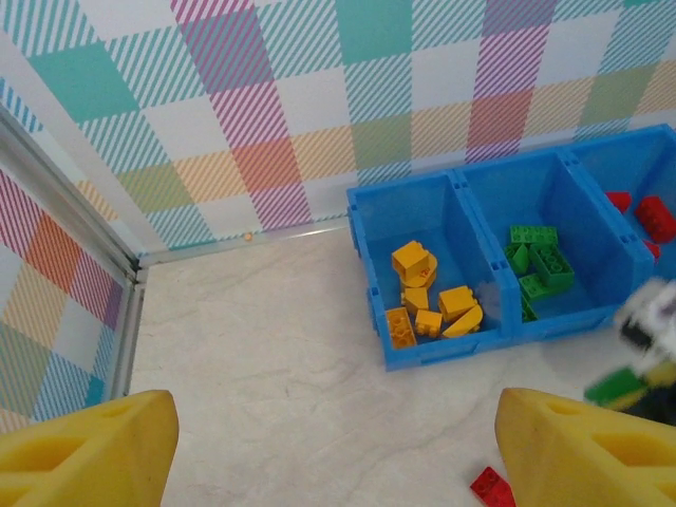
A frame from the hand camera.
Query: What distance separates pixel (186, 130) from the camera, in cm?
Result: I'd estimate 55.8 centimetres.
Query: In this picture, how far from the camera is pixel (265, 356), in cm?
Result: Its depth is about 57.5 centimetres.
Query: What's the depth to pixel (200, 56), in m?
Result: Roughly 0.483 metres from the viewpoint.
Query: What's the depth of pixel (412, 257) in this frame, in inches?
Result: The camera is 22.0 inches from pixel (412, 257).
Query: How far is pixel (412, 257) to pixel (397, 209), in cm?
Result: Around 8.4 centimetres.
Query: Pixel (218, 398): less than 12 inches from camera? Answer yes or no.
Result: No.
